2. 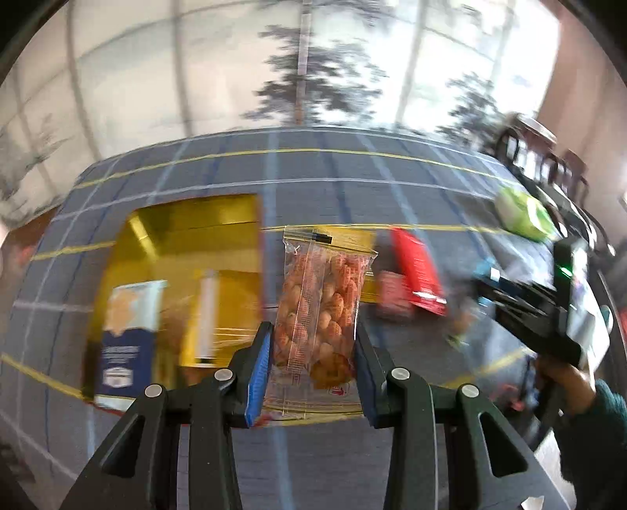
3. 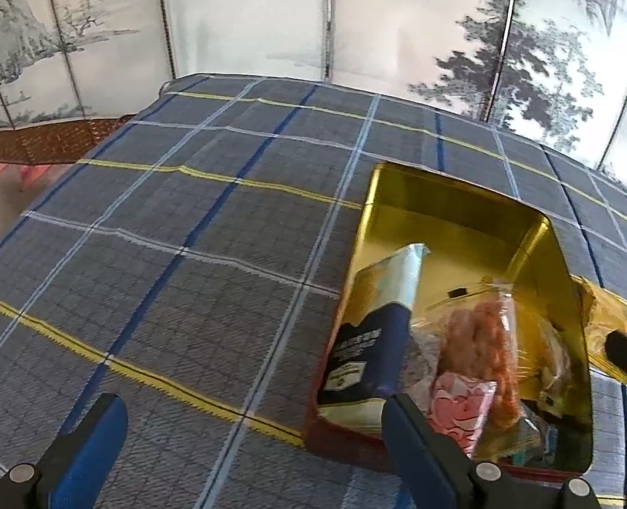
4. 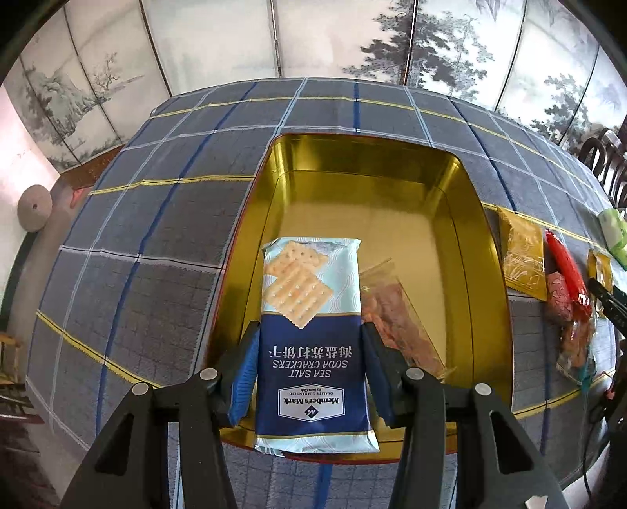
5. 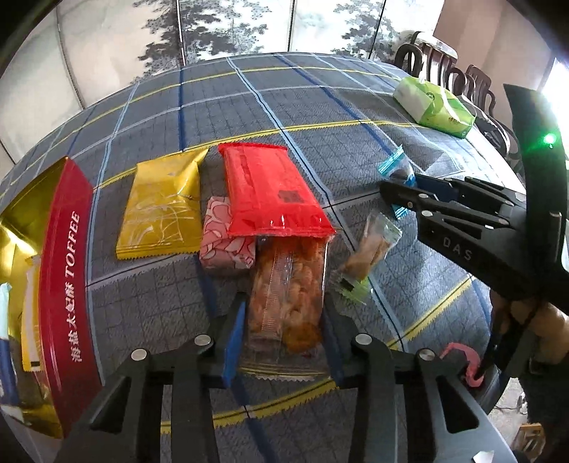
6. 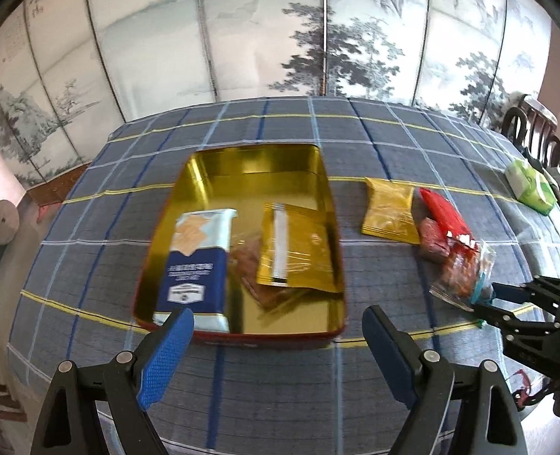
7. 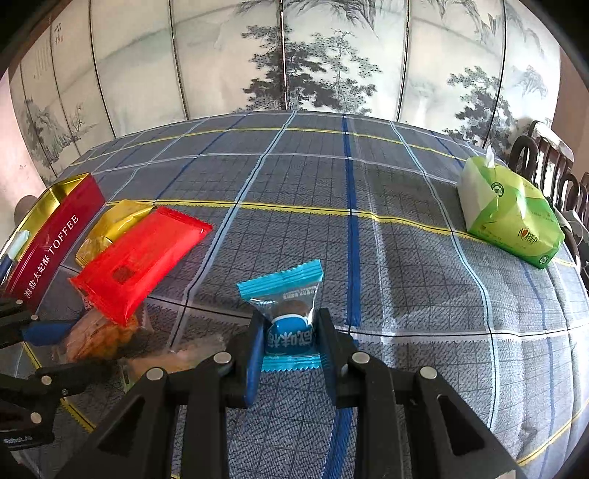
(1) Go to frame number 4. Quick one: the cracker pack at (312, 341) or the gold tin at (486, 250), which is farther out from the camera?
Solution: gold tin
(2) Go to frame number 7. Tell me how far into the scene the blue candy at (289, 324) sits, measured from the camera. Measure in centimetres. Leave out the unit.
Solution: 10.2
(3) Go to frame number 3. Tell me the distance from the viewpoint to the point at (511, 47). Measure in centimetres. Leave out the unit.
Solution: 77.3
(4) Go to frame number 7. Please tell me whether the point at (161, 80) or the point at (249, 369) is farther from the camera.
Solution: point at (161, 80)
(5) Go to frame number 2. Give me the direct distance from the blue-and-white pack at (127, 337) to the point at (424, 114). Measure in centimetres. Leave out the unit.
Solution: 134.6
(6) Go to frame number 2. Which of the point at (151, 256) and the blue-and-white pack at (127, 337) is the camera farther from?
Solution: point at (151, 256)
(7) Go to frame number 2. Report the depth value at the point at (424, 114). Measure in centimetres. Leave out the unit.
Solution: 94.4
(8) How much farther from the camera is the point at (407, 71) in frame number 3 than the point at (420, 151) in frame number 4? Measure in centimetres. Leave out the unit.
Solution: 74.8
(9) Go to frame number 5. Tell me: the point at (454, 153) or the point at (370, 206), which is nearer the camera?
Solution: point at (370, 206)
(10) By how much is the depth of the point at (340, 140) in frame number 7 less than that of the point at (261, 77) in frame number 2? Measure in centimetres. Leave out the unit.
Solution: 40.2
